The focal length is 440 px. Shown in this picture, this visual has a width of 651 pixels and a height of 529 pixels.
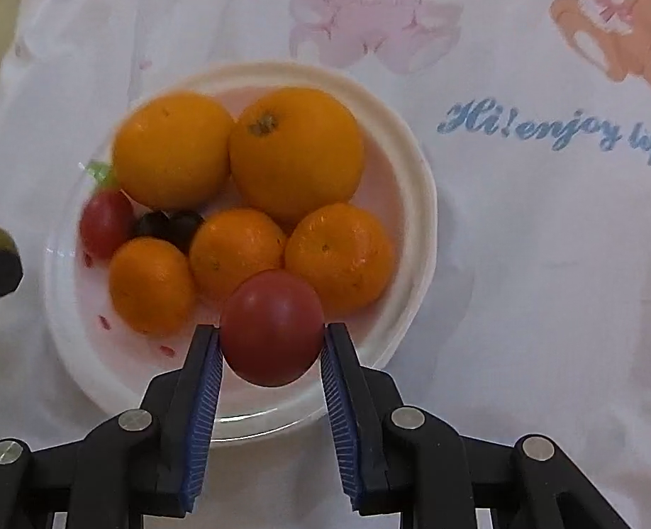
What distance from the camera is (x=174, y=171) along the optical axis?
0.609ft

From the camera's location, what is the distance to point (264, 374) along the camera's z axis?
11.7 cm

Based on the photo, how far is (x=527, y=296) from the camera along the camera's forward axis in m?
0.167

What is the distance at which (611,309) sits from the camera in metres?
0.160

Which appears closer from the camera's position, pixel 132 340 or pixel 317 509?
pixel 317 509

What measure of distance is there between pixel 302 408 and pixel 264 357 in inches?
2.17

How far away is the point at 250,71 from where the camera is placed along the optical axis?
220 millimetres

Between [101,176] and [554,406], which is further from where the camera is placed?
[101,176]

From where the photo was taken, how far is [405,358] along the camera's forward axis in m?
0.174

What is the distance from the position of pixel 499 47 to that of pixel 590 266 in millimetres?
125

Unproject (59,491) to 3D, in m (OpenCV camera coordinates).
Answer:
(-0.046, 0.043, 0.060)

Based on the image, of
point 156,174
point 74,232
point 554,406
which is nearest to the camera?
point 554,406

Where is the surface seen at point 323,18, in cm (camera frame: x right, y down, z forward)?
(0.2, -15.0, 23.9)

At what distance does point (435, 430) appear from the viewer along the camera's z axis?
7.7 cm

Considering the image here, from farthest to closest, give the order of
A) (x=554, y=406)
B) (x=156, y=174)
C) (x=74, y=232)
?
(x=74, y=232)
(x=156, y=174)
(x=554, y=406)

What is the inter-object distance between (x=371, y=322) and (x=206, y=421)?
0.095 meters

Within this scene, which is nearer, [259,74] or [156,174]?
[156,174]

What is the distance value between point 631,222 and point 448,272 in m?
0.094

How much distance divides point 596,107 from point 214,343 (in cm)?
20.9

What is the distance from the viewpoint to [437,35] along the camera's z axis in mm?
217

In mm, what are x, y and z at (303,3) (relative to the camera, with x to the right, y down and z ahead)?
(-10, -166, 245)

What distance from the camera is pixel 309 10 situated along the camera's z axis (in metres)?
0.243

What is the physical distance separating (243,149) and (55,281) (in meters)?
0.122
